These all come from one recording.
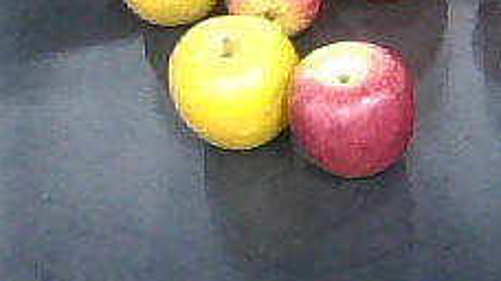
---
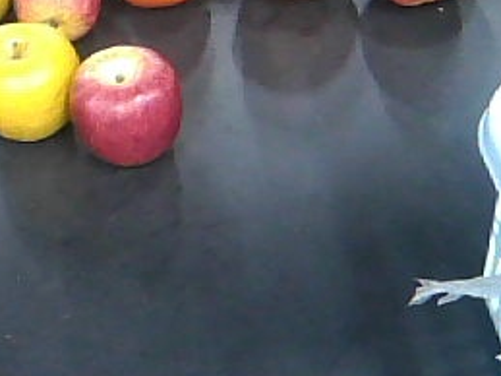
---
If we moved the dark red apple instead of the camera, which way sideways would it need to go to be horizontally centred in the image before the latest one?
left
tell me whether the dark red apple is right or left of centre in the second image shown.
left
